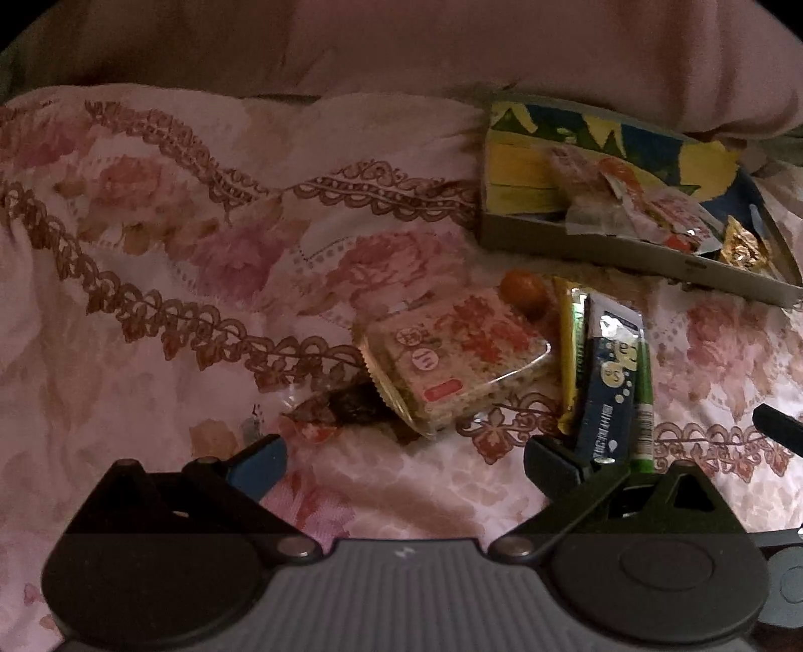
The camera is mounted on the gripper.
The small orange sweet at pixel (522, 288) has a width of 0.04 metres.
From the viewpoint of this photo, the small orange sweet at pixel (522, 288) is 0.24 metres away.
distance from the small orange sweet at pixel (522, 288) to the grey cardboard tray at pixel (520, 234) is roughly 0.05 metres
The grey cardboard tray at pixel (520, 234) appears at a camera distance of 0.26 metres.
